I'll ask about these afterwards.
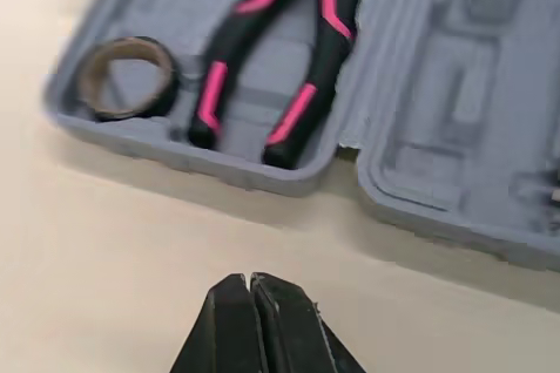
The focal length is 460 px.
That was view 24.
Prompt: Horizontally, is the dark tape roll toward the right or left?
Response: Left

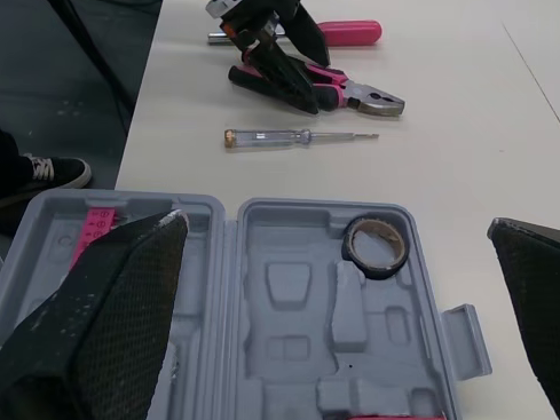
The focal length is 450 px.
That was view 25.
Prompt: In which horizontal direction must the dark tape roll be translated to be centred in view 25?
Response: Left

